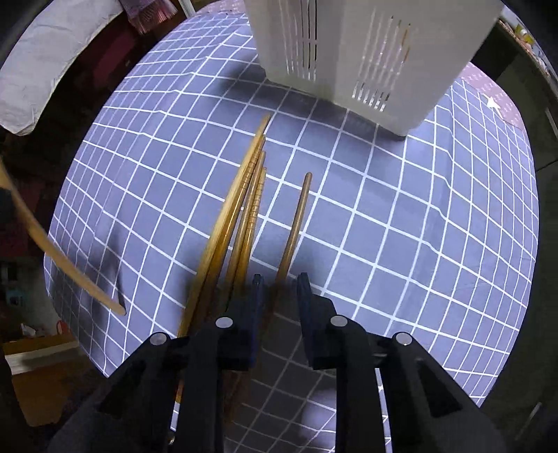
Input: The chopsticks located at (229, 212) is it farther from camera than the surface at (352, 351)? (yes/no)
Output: yes
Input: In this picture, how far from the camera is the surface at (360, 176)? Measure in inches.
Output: 5 inches
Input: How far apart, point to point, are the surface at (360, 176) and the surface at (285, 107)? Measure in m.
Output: 0.08 meters
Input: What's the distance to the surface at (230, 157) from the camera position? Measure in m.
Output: 0.15 meters
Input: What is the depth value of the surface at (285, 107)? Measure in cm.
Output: 15 centimeters
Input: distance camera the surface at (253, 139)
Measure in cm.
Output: 15 centimeters
